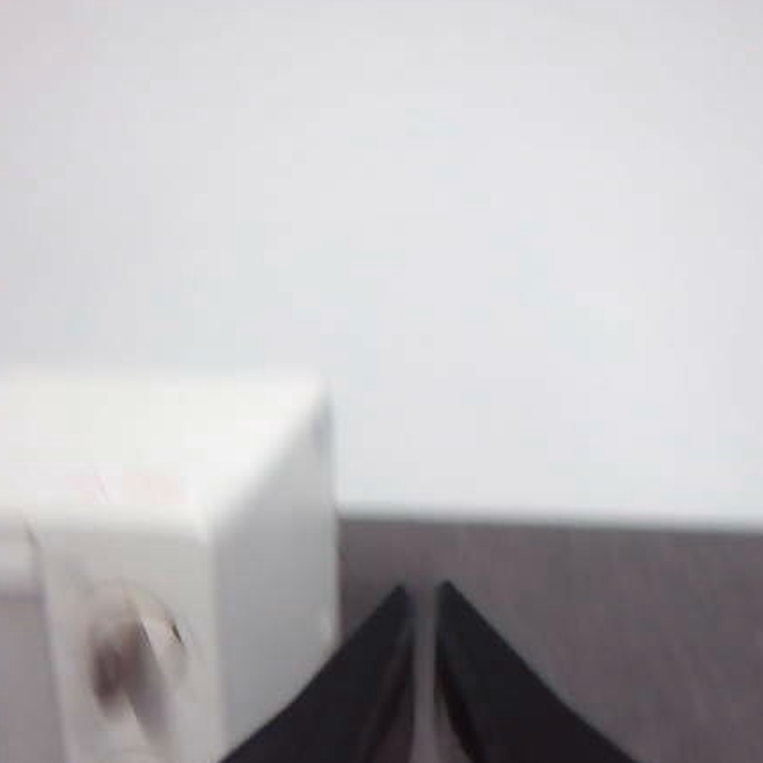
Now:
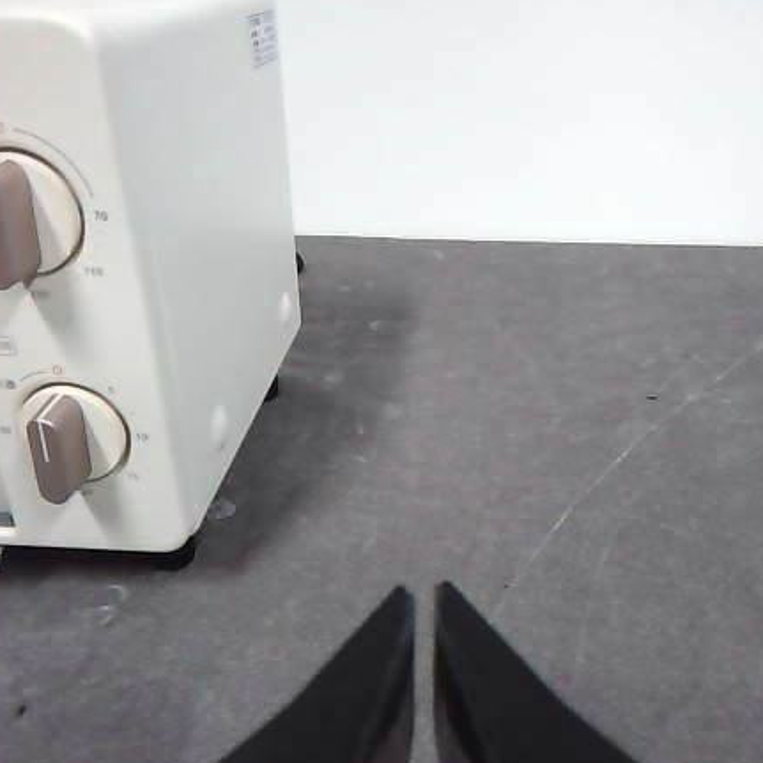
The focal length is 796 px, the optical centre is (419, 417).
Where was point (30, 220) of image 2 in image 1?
[143, 664]
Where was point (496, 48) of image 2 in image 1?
[514, 369]
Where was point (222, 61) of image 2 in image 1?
[293, 481]
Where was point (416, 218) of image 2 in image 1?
[442, 501]
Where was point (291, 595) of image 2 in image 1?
out of view
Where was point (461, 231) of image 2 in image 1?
[482, 513]
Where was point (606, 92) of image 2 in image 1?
[610, 406]
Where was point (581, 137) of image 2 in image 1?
[589, 440]
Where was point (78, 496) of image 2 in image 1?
out of view
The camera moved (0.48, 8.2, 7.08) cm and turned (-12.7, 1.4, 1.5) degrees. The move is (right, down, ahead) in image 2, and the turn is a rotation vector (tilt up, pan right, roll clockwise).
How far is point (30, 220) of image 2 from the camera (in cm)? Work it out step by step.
Match in image 1: (143, 664)
Lens distortion: small
Without the rotation = (143, 664) rotated by (12.7, -1.4, -1.5) degrees = (138, 488)
Disparity in y = 488 - 220 = 268 px
Pixels from centre = 488 - 417 = 71 px
Depth = (focal length * move down - pixels from centre * move ahead) / disparity = (796 * 8.2 - 71 * 7.08) / 268 = (6527.2 - 502.68) / 268 = 6024.52 / 268 = 22.5 cm
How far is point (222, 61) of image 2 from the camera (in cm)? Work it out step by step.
Match in image 1: (293, 481)
Lens distortion: small
Without the rotation = (293, 481) rotated by (12.7, -1.4, -1.5) degrees = (271, 307)
Disparity in y = 307 - 61 = 246 px
Pixels from centre = 307 - 417 = -110 px
Depth = (focal length * move down - pixels from centre * move ahead) / disparity = (796 * 8.2 - (-110) * 7.08) / 246 = (6527.2 - (-778.8)) / 246 = 7306 / 246 = 29.7 cm
